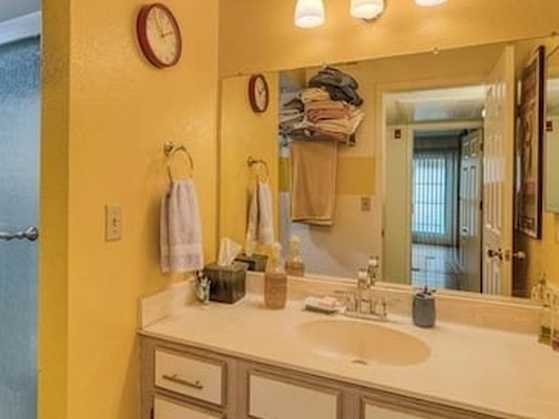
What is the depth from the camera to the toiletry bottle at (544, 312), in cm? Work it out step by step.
Edge pixels: (540, 276), (548, 344)
Real size across the line of sight ≈ 22.4 cm
Size in the image = √((548 − 540)² + (344 − 276)²) = 68 px
Focal length ≈ 400 px
Depth = focal length × real size ÷ size in the image = 400 × 22.4 ÷ 68 = 131.8 cm
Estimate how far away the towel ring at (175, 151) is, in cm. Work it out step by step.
Edge pixels: (173, 142), (173, 181)
Real size across the line of sight ≈ 15.5 cm
Size in the image = 181 − 142 = 39 px
Depth = focal length × real size ÷ size in the image = 400 × 15.5 ÷ 39 = 159.0 cm
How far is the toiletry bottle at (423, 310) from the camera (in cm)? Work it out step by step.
Edge pixels: (425, 286), (425, 328)
Real size across the line of sight ≈ 14.9 cm
Size in the image = 328 − 286 = 42 px
Depth = focal length × real size ÷ size in the image = 400 × 14.9 ÷ 42 = 141.9 cm
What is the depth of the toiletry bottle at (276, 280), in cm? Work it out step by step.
Edge pixels: (276, 242), (275, 309)
Real size across the line of sight ≈ 27.2 cm
Size in the image = √((276 − 275)² + (309 − 242)²) = 67 px
Depth = focal length × real size ÷ size in the image = 400 × 27.2 ÷ 67 = 162.4 cm
